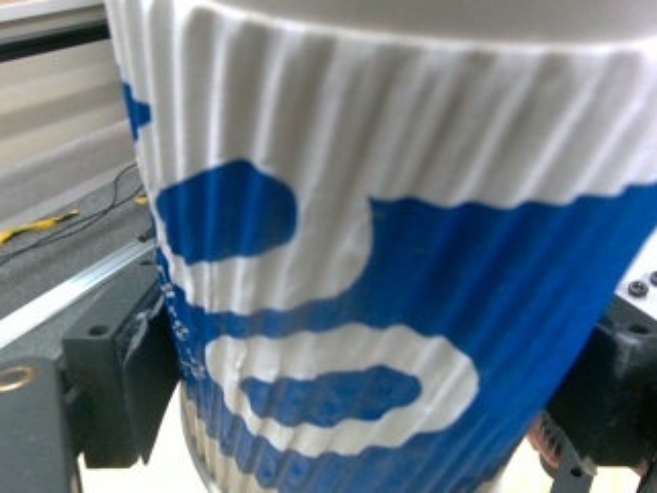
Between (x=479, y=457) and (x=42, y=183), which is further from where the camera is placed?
(x=42, y=183)

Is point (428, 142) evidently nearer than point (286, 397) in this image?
Yes

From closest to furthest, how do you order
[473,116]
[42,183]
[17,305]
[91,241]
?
[473,116] < [17,305] < [91,241] < [42,183]

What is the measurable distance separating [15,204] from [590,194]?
2.005 metres

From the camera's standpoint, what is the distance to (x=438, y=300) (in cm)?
4.9

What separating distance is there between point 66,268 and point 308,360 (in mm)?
1619

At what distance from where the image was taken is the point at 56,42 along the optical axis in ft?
3.447

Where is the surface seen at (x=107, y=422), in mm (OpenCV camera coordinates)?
(-37, 29, 71)

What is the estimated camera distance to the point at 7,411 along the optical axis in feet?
0.187

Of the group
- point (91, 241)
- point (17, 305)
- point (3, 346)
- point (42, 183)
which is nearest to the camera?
point (3, 346)

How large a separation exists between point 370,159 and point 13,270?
1.692m

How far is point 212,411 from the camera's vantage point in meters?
0.068

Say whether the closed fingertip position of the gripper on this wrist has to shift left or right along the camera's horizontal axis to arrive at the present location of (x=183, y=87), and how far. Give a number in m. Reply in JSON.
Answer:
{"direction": "left", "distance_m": 0.016}

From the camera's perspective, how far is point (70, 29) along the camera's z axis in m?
1.071

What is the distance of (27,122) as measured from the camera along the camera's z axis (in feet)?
4.591

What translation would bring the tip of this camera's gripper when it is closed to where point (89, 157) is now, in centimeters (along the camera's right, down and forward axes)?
(-107.1, -40.6, 180.5)

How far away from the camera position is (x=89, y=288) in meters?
1.371

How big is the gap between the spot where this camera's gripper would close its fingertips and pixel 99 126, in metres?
1.810

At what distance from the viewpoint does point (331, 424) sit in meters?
0.060

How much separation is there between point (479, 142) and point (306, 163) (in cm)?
1.5

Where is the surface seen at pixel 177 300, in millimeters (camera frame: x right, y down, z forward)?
(-21, 8, 61)

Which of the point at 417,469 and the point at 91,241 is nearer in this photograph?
the point at 417,469

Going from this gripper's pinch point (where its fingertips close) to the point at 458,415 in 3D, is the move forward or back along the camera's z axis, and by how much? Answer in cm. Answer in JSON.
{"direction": "back", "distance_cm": 5.4}

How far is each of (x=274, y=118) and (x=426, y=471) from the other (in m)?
0.055

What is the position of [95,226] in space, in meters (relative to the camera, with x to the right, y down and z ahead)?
(-0.862, -0.072, 1.592)

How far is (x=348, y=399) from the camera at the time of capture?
5.8cm
